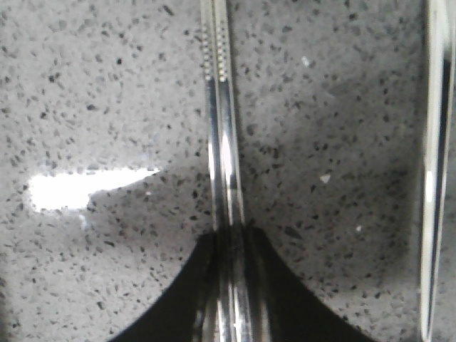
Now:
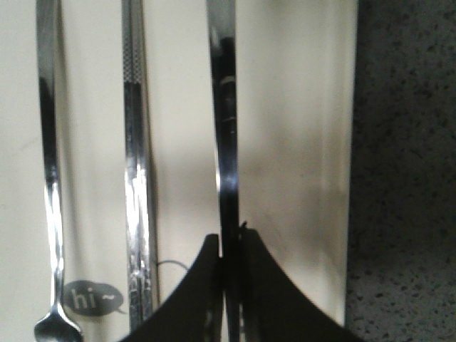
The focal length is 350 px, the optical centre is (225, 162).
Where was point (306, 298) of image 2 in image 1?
on the gripper
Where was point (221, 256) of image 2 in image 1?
on the gripper
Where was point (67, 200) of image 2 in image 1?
out of view
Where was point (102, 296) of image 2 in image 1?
out of view
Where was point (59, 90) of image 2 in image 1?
out of view
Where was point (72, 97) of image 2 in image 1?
out of view
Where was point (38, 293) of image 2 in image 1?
out of view
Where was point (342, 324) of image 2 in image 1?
out of view
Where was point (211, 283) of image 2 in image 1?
on the gripper
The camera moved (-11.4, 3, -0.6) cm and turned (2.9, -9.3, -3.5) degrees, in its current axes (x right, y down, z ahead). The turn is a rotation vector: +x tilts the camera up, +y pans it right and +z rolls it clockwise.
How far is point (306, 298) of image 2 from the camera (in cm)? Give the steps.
In image 1: it moves with the camera, so can't triangulate
Depth by eye ≈ 7.5 cm
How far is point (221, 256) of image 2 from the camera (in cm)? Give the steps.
In image 1: it moves with the camera, so can't triangulate
Depth by eye ≈ 9.9 cm
